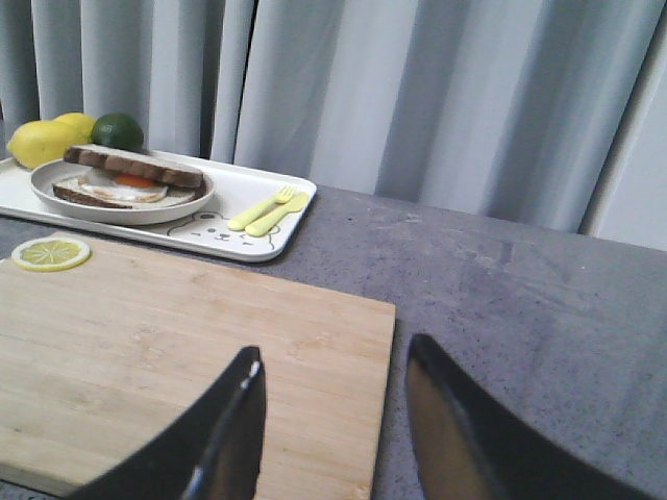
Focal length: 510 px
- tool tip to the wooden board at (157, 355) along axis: 20.0 cm
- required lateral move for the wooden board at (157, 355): Left
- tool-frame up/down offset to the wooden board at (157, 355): Down: 12.6 cm
